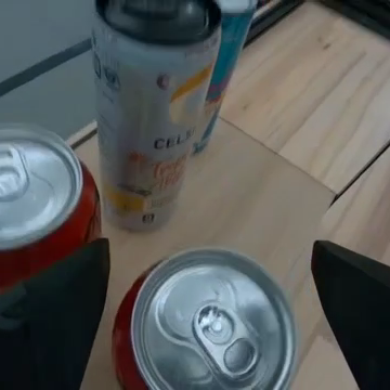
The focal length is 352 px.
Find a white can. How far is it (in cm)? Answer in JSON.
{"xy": [154, 108], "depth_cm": 15.8}
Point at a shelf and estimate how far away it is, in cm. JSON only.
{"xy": [257, 211], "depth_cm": 28.9}
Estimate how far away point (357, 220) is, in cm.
36.0
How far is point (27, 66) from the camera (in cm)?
159.2
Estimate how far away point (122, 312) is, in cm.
12.3
